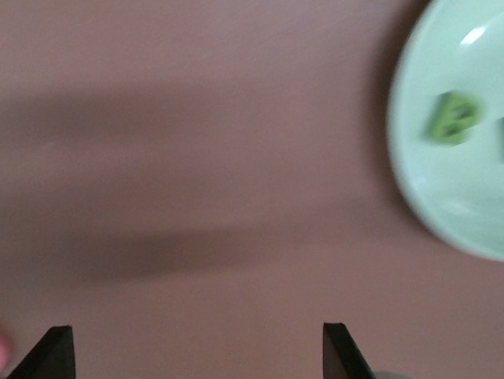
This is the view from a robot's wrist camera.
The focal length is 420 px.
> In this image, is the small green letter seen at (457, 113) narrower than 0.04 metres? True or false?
True
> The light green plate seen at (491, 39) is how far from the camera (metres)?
0.24 metres
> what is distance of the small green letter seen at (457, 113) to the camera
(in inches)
10 inches
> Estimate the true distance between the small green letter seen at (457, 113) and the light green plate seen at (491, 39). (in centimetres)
5 centimetres
